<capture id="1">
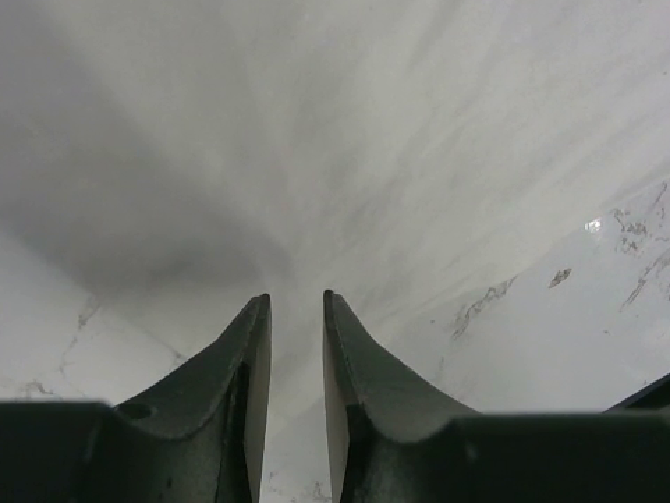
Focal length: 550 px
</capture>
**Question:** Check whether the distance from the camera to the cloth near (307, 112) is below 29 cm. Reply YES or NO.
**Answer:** YES

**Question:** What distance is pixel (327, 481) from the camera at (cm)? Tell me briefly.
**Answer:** 25.7 cm.

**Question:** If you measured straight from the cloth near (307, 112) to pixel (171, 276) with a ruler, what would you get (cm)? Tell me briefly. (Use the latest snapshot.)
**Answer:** Close to 6.1 cm.

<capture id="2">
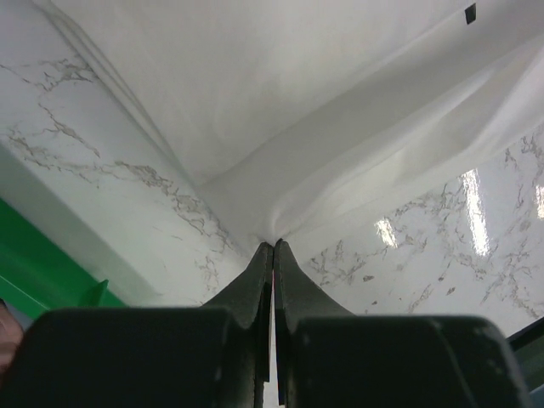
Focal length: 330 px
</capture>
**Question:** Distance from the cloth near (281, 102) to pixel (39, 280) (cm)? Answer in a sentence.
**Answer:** That's roughly 16.4 cm.

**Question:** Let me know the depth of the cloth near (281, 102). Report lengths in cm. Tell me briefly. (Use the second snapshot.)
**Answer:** Depth: 20.4 cm.

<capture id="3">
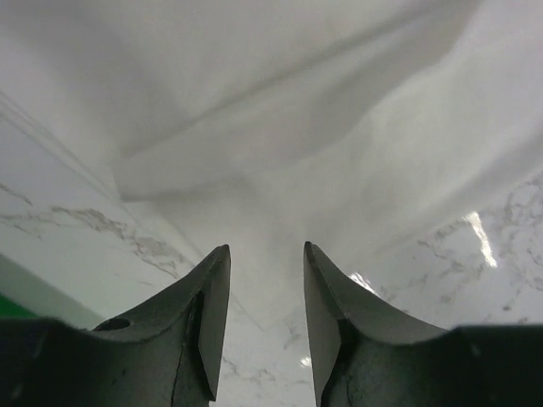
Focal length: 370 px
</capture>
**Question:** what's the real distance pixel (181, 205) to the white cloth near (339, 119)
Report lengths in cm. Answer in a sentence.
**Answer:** The distance is about 8.7 cm.

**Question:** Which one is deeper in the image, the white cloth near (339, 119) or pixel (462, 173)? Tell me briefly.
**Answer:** Farther: pixel (462, 173)

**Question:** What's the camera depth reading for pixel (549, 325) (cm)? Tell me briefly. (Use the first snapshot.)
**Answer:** About 24.6 cm.

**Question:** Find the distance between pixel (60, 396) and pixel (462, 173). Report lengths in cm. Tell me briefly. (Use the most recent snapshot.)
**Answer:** ~20.3 cm

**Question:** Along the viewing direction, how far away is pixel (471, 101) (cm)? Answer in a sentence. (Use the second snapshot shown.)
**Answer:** The camera is 22.8 cm from pixel (471, 101).

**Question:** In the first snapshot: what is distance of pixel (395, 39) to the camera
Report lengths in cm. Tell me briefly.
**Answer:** Roughly 13.8 cm from the viewpoint.

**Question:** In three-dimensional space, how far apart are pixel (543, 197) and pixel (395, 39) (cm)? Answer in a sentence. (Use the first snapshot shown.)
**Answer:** That's roughly 8.8 cm.

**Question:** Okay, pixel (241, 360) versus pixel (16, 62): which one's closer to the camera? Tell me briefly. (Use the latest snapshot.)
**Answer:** Pixel (16, 62), it seems.

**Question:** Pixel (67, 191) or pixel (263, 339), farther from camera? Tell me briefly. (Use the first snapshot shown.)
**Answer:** Probably pixel (67, 191).

